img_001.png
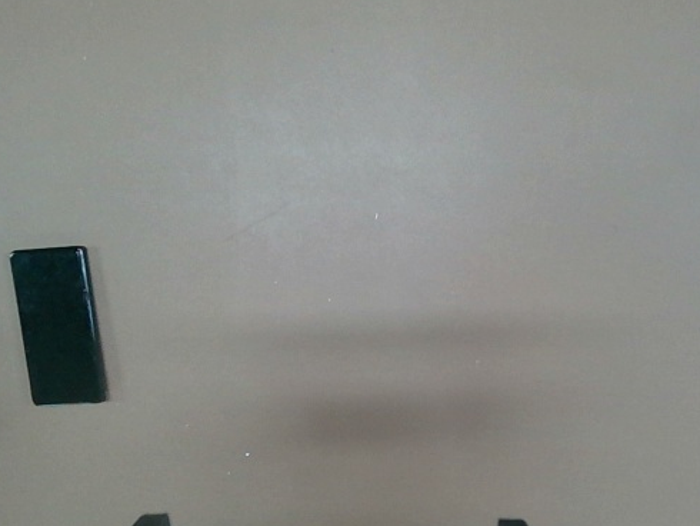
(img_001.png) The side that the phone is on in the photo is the left.
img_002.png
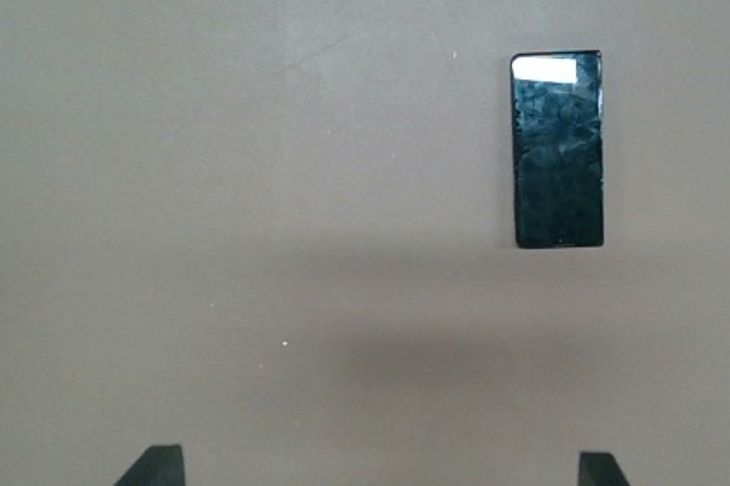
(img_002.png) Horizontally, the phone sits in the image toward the right.
